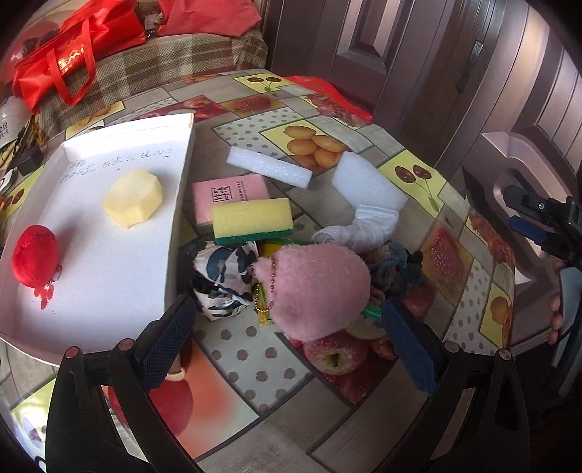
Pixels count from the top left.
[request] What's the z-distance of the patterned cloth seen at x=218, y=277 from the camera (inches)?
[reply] 5.8 in.
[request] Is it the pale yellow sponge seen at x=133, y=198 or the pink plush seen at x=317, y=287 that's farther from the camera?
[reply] The pale yellow sponge.
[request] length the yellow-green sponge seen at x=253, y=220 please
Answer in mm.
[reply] 58 mm.
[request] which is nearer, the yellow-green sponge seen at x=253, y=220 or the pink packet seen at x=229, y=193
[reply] The yellow-green sponge.
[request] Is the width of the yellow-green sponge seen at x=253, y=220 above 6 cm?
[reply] No.
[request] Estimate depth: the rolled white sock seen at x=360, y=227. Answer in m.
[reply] 0.195 m.
